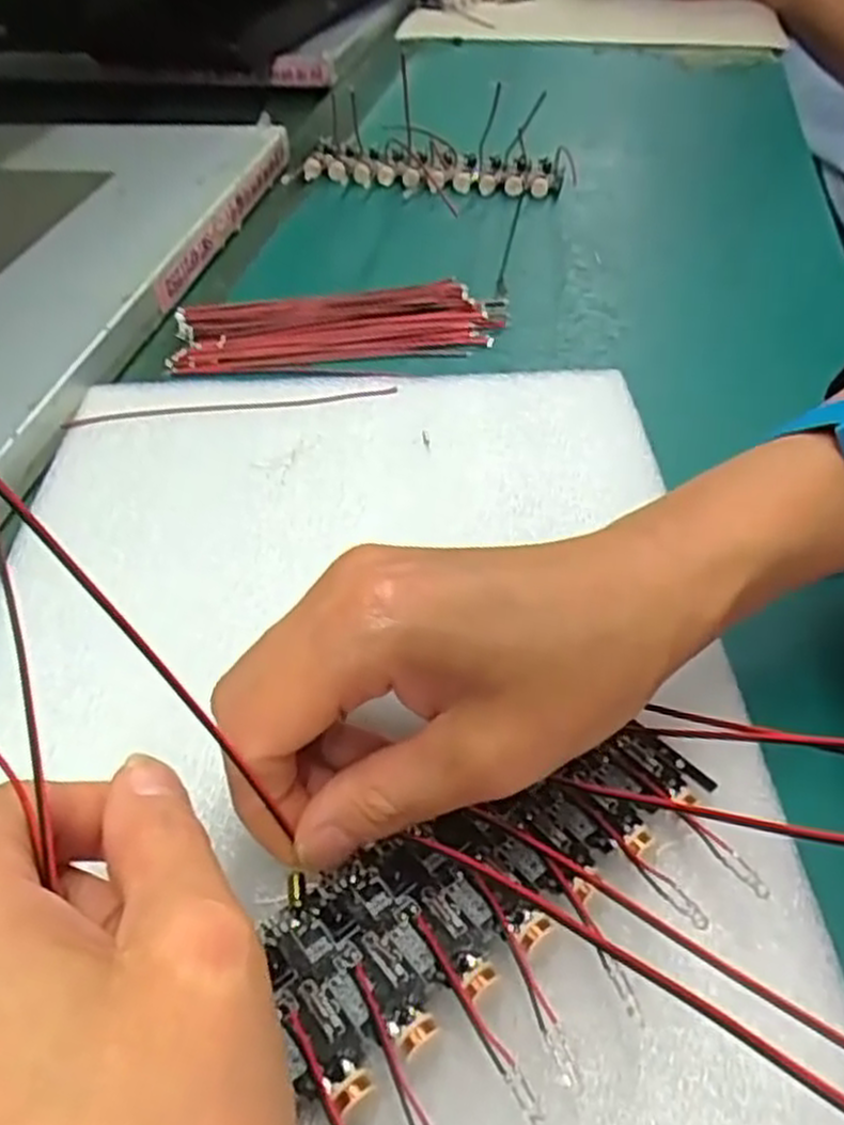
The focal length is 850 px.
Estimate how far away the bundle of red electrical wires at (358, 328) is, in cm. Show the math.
Endpoints: (178, 350), (505, 318)
Physical size ≈ 15.2 cm
Apparent size = √((505 - 178)² + (350 - 318)²) = 329 px
Depth = focal length × physical size / apparent size = 850 × 15.2 / 329 = 39.3 cm
